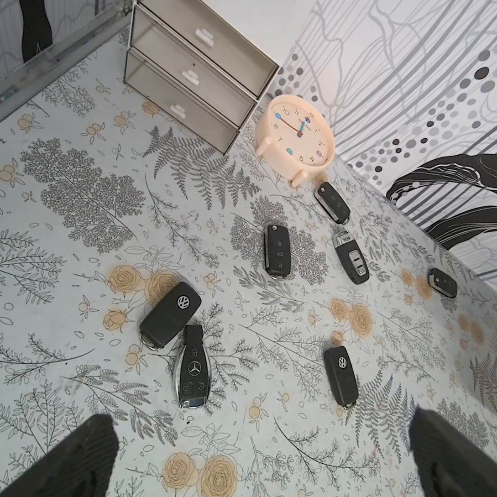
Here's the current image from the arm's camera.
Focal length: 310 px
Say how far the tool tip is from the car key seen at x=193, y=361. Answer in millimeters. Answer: 228
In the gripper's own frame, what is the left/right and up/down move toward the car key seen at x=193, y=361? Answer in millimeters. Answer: 64 to the left, 143 down
